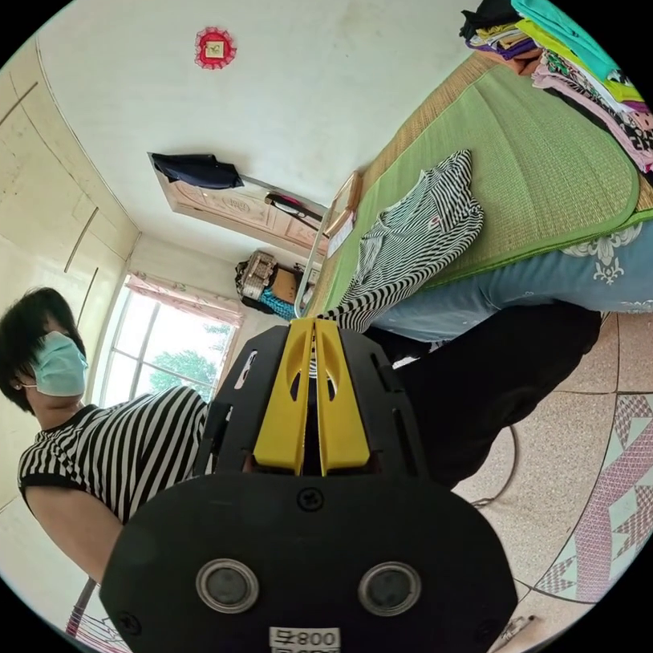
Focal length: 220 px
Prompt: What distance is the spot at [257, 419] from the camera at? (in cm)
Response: It's about 6.7cm away.

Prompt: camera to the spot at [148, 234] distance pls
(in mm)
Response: Around 2986mm.

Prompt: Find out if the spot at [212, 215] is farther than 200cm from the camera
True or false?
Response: True

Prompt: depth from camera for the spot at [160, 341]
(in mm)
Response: The depth is 3246mm.

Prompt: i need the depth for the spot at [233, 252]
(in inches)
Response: The spot at [233, 252] sits about 125.2in away.

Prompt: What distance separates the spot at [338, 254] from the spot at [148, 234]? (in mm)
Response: Estimated: 3732mm.

